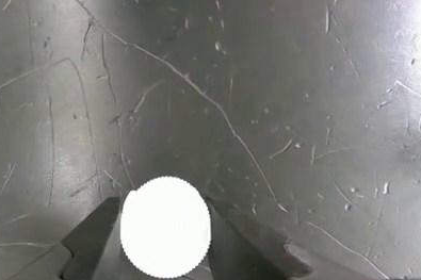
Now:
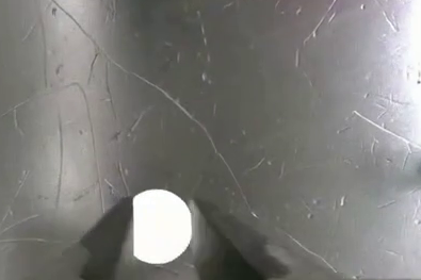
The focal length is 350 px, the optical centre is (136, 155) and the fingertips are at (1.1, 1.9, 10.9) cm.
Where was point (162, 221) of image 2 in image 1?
[174, 211]
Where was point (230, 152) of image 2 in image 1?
[251, 135]
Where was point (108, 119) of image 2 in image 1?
[106, 100]
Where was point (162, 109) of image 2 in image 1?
[169, 86]
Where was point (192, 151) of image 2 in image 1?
[206, 135]
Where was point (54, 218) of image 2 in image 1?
[47, 218]
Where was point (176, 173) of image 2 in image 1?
[188, 160]
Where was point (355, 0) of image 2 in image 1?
out of view
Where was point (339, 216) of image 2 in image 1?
[382, 206]
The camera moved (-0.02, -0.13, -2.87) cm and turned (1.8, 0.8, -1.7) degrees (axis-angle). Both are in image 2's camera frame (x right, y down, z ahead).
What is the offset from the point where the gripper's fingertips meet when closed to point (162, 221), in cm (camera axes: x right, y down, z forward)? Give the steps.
Match in image 1: (174, 211)
Lens distortion: small
Without the rotation = (174, 211) rotated by (-1.8, -0.8, 1.7) degrees = (167, 223)
Parallax in x = 167 − 162 = 5 px, too small to triangulate
Depth by eye ≈ 12.5 cm
Right of the camera = (x − centre x) × depth / focal length = (162 − 136) × 12.5 / 350 = 0.9 cm
Down from the camera = (y − centre y) × depth / focal length = (221 − 155) × 12.5 / 350 = 2.4 cm
From the fingertips = (right, down, depth) − fingertips = (0.9, 2.4, 12.5) − (1.1, 1.9, 10.9) = (-0.2, 0.5, 1.6) cm
Between the fingers? maybe
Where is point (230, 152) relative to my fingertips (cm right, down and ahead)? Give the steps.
Match in image 1: (251, 135)
Lens distortion: small
Without the rotation = (251, 135) rotated by (-1.8, -0.8, 1.7) degrees = (246, 149)
Parallax in x = 246 − 230 = 16 px
Pixels from centre = 246 − 136 = 110 px
Depth = (focal length × move right − pixels from centre × move ahead) / parallax = (350 × (-0.02) − 110 × (-2.87)) / 16 = (-7 − (-315.7)) / 16 = 308.7 / 16 = 19.3 cm
Right of the camera = (x − centre x) × depth / focal length = (230 − 136) × 19.3 / 350 = 5.2 cm
Down from the camera = (y − centre y) × depth / focal length = (152 − 155) × 19.3 / 350 = -0.2 cm
From the fingertips = (right, down, depth) − fingertips = (5.2, -0.2, 19.3) − (1.1, 1.9, 10.9) = (4.1, -2.1, 8.4) cm
Between the fingers? no
